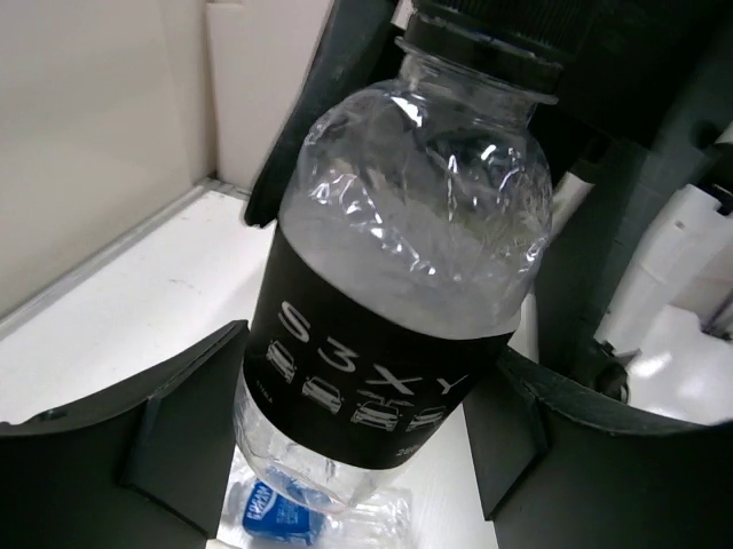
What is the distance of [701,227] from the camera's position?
16.77 inches

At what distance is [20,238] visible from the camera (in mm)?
638

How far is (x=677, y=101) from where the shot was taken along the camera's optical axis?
0.426 ft

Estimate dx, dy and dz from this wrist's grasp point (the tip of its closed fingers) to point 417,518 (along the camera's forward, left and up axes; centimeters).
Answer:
(34.1, -5.8, -24.6)

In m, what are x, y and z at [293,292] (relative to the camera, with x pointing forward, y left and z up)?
(0.089, 0.015, -0.002)

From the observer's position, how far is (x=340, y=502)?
0.12 metres

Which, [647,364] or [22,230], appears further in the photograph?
[647,364]

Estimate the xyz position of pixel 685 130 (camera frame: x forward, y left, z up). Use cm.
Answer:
(13.0, -9.2, 4.4)

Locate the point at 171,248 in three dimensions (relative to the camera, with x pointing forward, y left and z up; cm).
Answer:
(78.4, 34.9, 5.7)

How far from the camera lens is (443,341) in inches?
3.27

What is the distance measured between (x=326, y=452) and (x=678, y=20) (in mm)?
152

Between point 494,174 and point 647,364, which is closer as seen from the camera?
point 494,174

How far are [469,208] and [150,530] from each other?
0.271ft

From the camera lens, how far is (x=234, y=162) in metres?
0.98

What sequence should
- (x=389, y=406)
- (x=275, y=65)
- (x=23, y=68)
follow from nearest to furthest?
1. (x=389, y=406)
2. (x=23, y=68)
3. (x=275, y=65)

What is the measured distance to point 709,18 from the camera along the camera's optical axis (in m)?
0.12

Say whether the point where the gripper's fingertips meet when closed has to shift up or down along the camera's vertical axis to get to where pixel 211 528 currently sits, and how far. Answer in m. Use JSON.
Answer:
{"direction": "down", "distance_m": 0.047}

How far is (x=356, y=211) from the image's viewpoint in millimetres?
80

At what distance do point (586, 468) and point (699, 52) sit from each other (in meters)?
0.13

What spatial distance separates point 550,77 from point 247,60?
917 millimetres

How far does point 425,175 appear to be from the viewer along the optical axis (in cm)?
7.8

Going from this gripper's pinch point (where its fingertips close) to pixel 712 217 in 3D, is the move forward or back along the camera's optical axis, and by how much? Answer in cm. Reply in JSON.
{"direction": "forward", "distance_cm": 26.9}

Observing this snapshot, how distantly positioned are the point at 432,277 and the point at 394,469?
6.3 cm

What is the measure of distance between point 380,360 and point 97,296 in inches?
28.63

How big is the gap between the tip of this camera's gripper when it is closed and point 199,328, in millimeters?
565

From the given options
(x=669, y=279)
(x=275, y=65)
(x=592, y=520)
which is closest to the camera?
(x=592, y=520)

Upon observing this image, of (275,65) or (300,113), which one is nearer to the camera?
(300,113)
